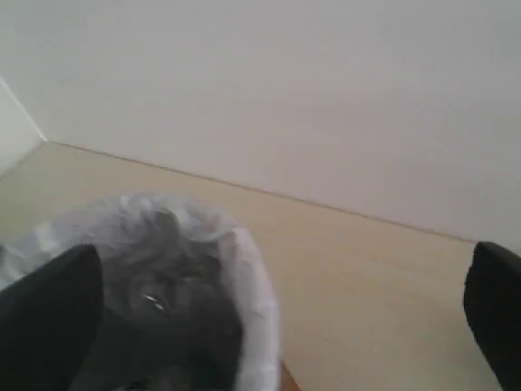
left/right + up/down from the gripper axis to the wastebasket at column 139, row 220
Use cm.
left by 10.5, down by 8.7
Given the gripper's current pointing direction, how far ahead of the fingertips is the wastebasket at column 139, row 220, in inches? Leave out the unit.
7.4
